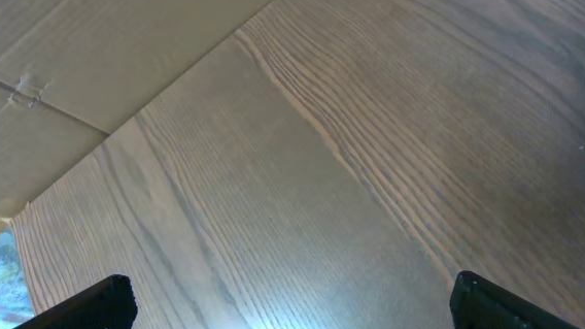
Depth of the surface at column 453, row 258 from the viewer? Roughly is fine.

It's about 32 cm away.

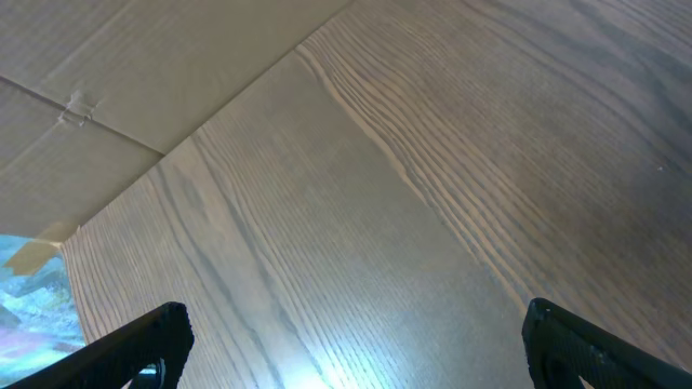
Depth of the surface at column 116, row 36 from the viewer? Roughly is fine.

It's about 36 cm away.

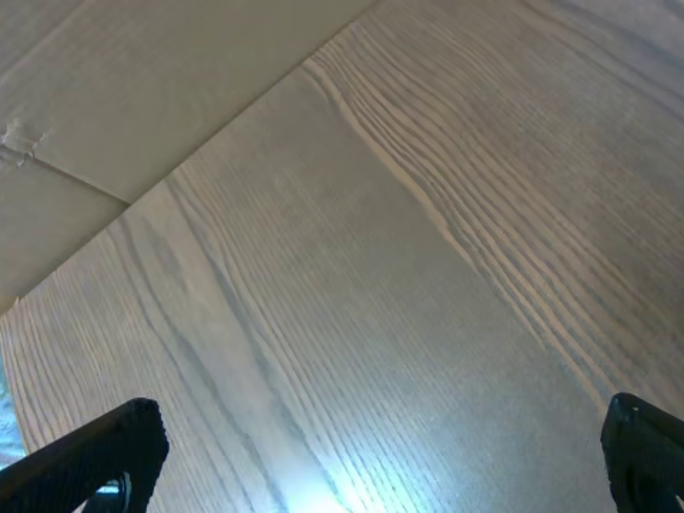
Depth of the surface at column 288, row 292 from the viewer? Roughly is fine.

It's about 42 cm away.

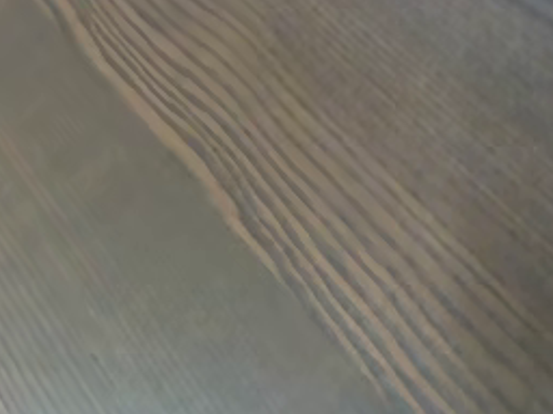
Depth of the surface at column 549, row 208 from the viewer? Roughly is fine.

It's about 38 cm away.

